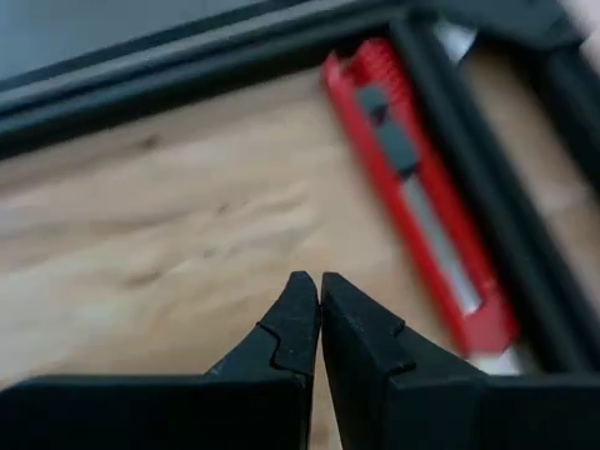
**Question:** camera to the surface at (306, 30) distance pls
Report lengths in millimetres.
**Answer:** 204

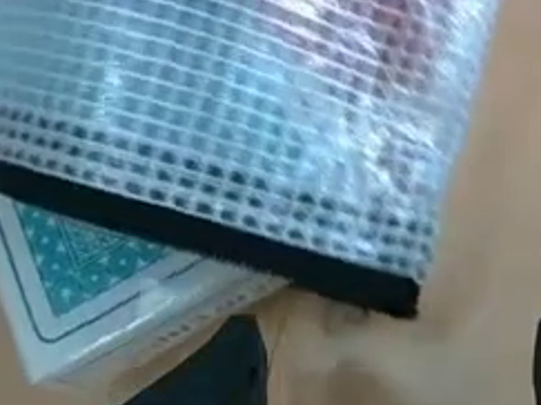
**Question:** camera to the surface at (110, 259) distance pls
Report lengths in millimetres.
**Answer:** 137

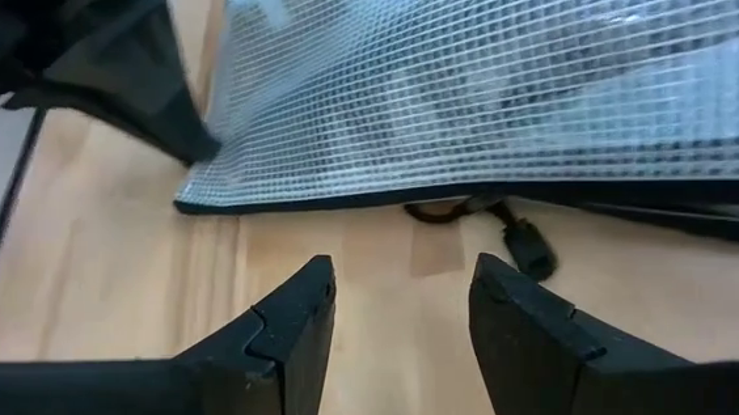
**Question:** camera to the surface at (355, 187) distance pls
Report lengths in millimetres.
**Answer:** 157

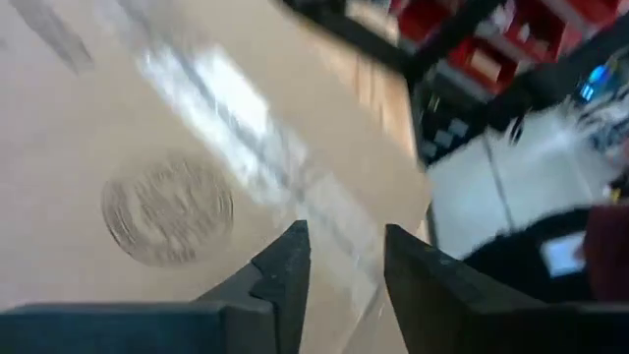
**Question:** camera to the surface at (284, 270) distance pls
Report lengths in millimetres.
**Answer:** 70

